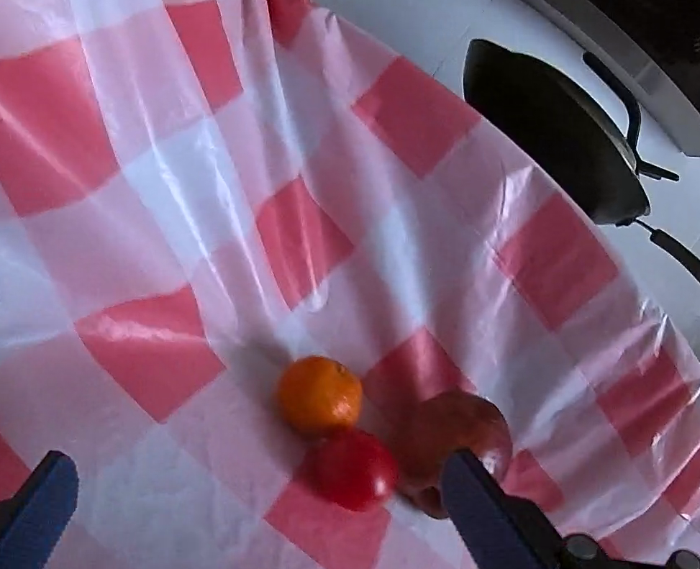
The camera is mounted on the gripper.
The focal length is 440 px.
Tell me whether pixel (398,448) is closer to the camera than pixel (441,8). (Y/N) Y
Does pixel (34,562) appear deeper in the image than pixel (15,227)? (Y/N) N
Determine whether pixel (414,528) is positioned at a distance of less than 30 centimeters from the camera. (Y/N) Y
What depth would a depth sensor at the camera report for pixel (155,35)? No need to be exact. 15 centimeters
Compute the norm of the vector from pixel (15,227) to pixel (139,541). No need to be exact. 11 centimeters
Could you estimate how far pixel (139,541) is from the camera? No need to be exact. 11 centimeters
